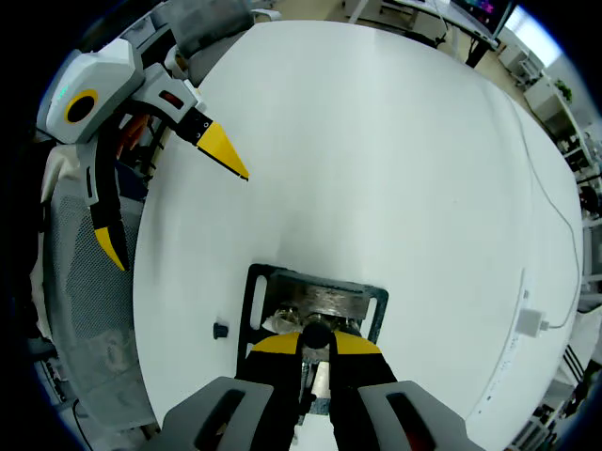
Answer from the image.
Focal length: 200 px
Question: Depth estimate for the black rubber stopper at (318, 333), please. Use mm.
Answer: 114 millimetres from the camera.

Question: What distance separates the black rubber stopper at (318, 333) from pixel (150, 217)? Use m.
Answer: Straight line: 0.241 metres.

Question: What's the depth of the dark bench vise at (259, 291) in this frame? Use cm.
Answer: I'd estimate 18.1 centimetres.

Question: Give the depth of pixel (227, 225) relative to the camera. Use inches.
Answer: It's 7.5 inches away.

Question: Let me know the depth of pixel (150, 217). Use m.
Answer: That's 0.194 metres.

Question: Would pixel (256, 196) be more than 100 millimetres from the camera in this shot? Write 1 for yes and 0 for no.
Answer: 1

